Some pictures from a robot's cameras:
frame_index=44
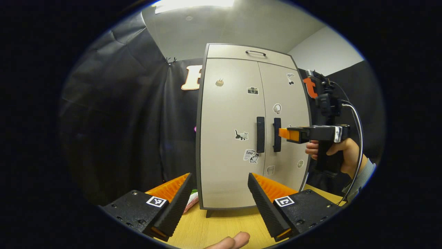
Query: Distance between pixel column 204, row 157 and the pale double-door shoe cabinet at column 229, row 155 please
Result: 92 millimetres.
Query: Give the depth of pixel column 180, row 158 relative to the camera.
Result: 793 millimetres.
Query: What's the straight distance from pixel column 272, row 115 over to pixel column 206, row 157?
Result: 308 millimetres.
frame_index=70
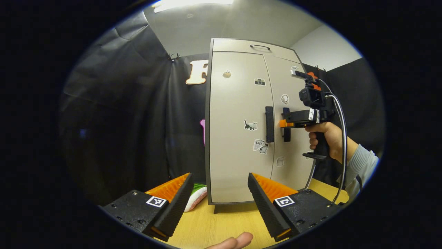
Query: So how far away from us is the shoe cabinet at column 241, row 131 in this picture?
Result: 386 millimetres.
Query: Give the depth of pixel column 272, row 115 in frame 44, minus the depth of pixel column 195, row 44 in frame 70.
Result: -471 millimetres.
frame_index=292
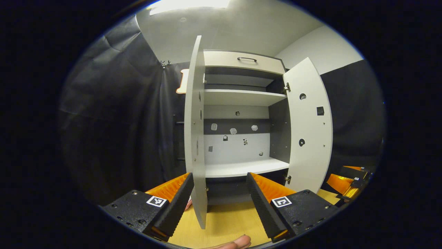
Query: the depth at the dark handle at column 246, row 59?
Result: 501 millimetres.
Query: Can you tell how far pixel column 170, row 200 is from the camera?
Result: 69 millimetres.
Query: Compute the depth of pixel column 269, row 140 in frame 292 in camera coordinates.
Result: 777 millimetres.
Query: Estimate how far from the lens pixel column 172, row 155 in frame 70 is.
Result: 803 millimetres.
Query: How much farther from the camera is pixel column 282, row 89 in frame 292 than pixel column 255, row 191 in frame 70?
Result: 451 millimetres.
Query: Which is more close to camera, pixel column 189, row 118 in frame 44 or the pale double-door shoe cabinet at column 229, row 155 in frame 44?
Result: The pale double-door shoe cabinet at column 229, row 155 in frame 44.
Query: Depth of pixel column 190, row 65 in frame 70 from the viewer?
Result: 826 millimetres.
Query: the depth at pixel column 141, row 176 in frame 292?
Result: 513 millimetres.
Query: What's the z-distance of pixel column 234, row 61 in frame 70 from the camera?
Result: 405 millimetres.
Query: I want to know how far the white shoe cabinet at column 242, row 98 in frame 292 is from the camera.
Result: 608 millimetres.
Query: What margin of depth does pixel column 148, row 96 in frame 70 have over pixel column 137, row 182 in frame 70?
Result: 170 millimetres.
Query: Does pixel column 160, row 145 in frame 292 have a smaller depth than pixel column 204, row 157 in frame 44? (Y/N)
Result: N.
